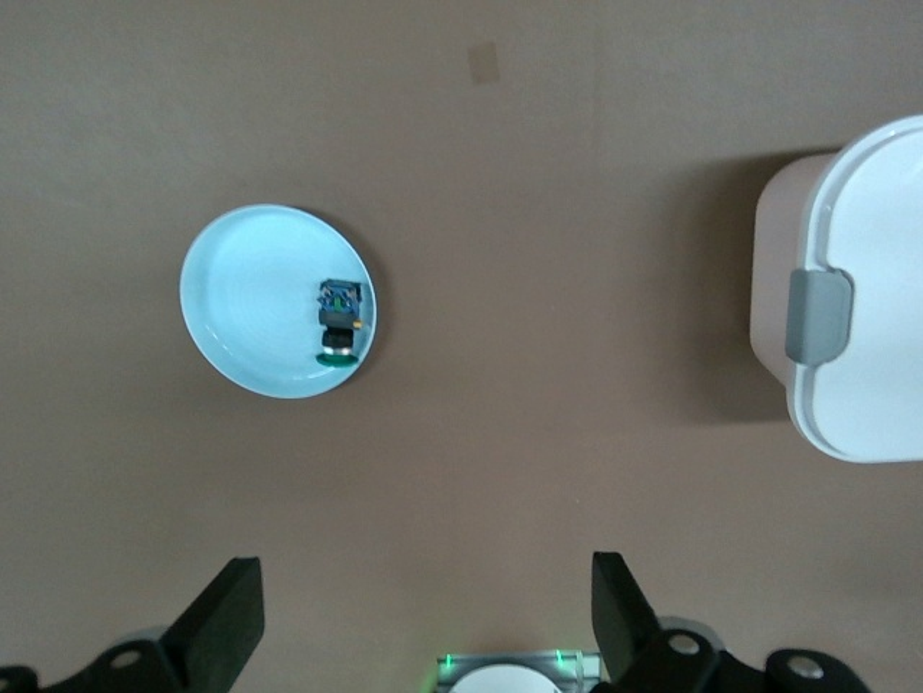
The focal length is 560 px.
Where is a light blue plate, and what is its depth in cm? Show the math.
Location: (257, 266)
Opposite edges: (180, 301), (374, 301)
Size in pixels = 374 - 180 = 194 px
True size ≈ 18.4 cm
Distance = focal length * true size / size in pixels = 560 * 18.4 / 194 = 53.1 cm
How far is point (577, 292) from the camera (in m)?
0.526
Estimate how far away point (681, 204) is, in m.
0.497
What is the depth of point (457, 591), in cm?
64.2
